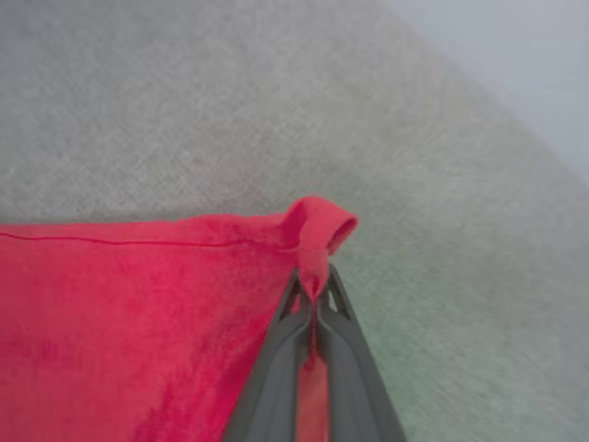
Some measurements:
Which is closer: pixel x=157, y=150, pixel x=76, y=379? Answer: Pixel x=76, y=379
Give me the range from the camera to the straight stitched hem located at x=98, y=240. Answer: 14.1cm
Quick one: depth of pixel x=581, y=324? Answer: 16.4cm
What distance separates pixel x=275, y=168 from the camera? Answer: 15.9cm
Can you tell how far pixel x=286, y=165 is from the camera? Answer: 16.0cm
Report the depth value at pixel x=213, y=290. Answer: 14.3cm
